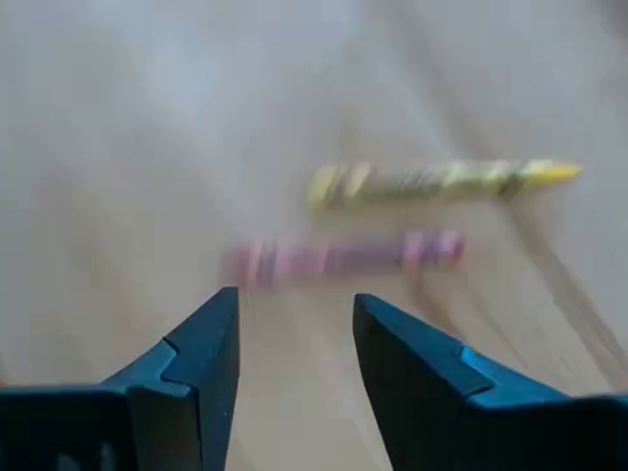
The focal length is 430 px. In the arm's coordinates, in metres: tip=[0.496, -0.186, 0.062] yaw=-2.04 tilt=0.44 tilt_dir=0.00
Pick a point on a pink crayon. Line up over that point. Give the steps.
Pink crayon: pixel (351, 255)
Spot straight below the gripper: (325, 288)
Gap right in the image ≈ 0.010 m
Gap up in the image ≈ 0.013 m
Image right, in the arm's axes = (cos(yaw), sin(yaw)) = (cos(-2.04), sin(-2.04)) = (-0.452, -0.892)
Image up, in the arm's axes = (-sin(yaw), cos(yaw)) = (0.892, -0.452)
Move = gap right × image right + gap up × image up = 0.010 × (-0.452, -0.892) + 0.013 × (0.892, -0.452) = (0.007, -0.015) m
Goal = tip + move = (0.496, -0.186) + (0.007, -0.015) = (0.503, -0.201) m
Length of the move = √(0.007² + (-0.015)²) = 0.017 m
Lined up to begin with (within 0.02 m)? 0.017 < 0.02, so yes
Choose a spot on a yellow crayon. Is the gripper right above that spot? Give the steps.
Yellow crayon: pixel (442, 181)
Spot straight below the gripper: (325, 288)
Gap right in the image ≈ 0.045 m
Gap up in the image ≈ 0.041 m
Image right, in the arm's axes = (cos(yaw), sin(yaw)) = (cos(-2.04), sin(-2.04)) = (-0.452, -0.892)
Image up, in the arm's axes = (-sin(yaw), cos(yaw)) = (0.892, -0.452)
Move = gap right × image right + gap up × image up = 0.045 × (-0.452, -0.892) + 0.041 × (0.892, -0.452) = (0.016, -0.059) m
Goal = tip + move = (0.496, -0.186) + (0.016, -0.059) = (0.512, -0.245) m
Length of the move = √(0.016² + (-0.059)²) = 0.061 m
Lined up (within 0.02 m)? 0.061 ≥ 0.02, so no
